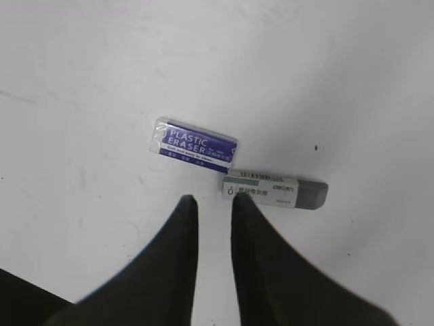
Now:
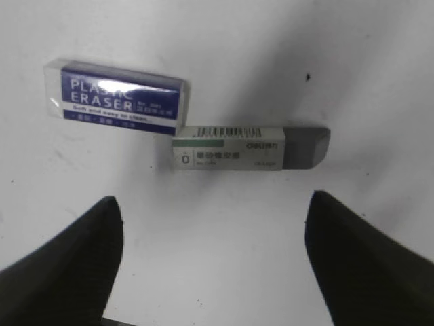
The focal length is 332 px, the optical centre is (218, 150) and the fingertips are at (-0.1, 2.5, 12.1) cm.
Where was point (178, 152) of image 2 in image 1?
[226, 185]
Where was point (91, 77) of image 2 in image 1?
[184, 130]
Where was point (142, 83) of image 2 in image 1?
[214, 137]
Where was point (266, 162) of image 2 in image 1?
[284, 200]
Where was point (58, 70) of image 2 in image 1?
[165, 123]
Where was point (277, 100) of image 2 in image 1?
[295, 160]
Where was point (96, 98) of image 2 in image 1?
[183, 143]
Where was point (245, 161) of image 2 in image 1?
[270, 198]
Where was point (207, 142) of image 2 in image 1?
[247, 181]
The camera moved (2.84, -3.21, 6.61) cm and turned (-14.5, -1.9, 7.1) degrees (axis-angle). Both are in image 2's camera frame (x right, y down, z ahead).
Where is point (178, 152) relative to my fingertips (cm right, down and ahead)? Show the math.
Same point in image 1: (226, 185)
Lens distortion: small
Without the rotation = (226, 185) rotated by (14.5, 1.9, -7.1) degrees = (236, 99)
Disparity in x = 236 - 178 = 58 px
Pixels from centre = 236 - 218 = 18 px
Depth = (focal length · move right - pixels from centre · move ahead) / disparity = (332 · 2.84 - 18 · 6.61) / 58 = (942.88 - 118.98) / 58 = 823.9 / 58 = 14.2 cm
Right of the camera = (x - centre x) · depth / focal length = (178 - 218) · 14.2 / 332 = -1.7 cm
Down from the camera = (y - centre y) · depth / focal length = (152 - 150) · 14.2 / 332 = 0.1 cm
From the fingertips = (right, down, depth) - fingertips = (-1.7, 0.1, 14.2) - (-0.1, 2.5, 12.1) = (-1.6, -2.4, 2.1) cm
Would closing now pinch that exact spot? no
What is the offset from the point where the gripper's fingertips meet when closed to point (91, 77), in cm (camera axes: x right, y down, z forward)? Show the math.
Same point in image 1: (184, 130)
Lens distortion: small
Without the rotation = (184, 130) rotated by (14.5, 1.9, -7.1) degrees = (186, 47)
Disparity in x = 186 - 91 = 95 px
Pixels from centre = 186 - 218 = -32 px
Depth = (focal length · move right - pixels from centre · move ahead) / disparity = (332 · 2.84 - (-32) · 6.61) / 95 = (942.88 - (-211.52)) / 95 = 1154.4 / 95 = 12.2 cm
Right of the camera = (x - centre x) · depth / focal length = (91 - 218) · 12.2 / 332 = -4.7 cm
Down from the camera = (y - centre y) · depth / focal length = (77 - 150) · 12.2 / 332 = -2.7 cm
From the fingertips = (right, down, depth) - fingertips = (-4.7, -2.7, 12.2) - (-0.1, 2.5, 12.1) = (-4.6, -5.2, 0.1) cm
Would closing now pinch that exact spot? no
